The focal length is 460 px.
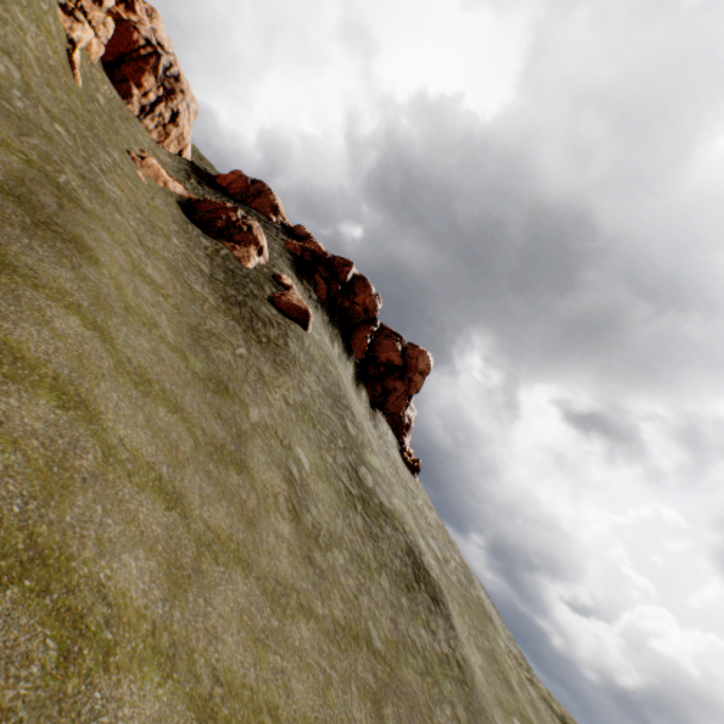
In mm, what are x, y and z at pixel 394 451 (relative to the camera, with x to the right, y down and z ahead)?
(2774, 7937, 42065)

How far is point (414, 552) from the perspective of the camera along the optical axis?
23206 millimetres

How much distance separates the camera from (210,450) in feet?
42.0

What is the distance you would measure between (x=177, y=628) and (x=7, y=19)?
23.4 meters

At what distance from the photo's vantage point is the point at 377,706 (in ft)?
45.1

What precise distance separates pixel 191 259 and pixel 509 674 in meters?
31.2

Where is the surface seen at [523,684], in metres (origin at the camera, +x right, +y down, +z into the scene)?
(10.39, 20.84, 31.64)

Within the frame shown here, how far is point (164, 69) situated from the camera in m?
34.8

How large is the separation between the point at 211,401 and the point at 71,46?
74.9ft

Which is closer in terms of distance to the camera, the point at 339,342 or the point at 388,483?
the point at 388,483

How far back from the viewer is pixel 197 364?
51.2ft

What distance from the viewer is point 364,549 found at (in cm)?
1968

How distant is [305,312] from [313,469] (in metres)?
10.7

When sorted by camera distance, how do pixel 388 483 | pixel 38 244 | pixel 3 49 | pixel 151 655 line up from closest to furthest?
pixel 151 655
pixel 38 244
pixel 3 49
pixel 388 483

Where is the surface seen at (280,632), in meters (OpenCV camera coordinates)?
(-1.98, 6.44, 11.33)

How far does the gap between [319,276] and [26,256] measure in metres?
27.2

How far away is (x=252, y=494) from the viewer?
13694 millimetres

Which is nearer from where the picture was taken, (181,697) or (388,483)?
(181,697)

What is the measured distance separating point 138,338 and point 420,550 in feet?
58.2

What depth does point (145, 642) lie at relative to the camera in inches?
270

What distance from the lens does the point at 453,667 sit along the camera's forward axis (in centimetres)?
1966

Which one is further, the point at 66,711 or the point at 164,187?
the point at 164,187

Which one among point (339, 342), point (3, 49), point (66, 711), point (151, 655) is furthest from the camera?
point (339, 342)
